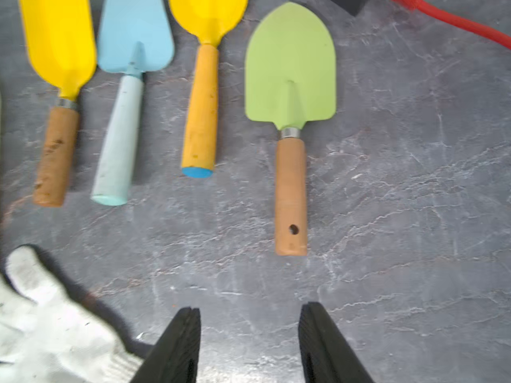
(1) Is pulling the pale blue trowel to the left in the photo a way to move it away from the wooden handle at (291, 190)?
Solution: yes
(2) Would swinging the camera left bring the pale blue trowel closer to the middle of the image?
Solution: yes
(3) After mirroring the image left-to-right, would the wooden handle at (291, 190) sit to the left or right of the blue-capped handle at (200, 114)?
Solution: left
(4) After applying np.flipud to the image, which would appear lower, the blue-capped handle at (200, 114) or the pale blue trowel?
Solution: the pale blue trowel
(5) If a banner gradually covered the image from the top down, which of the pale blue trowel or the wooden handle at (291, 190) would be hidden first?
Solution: the pale blue trowel
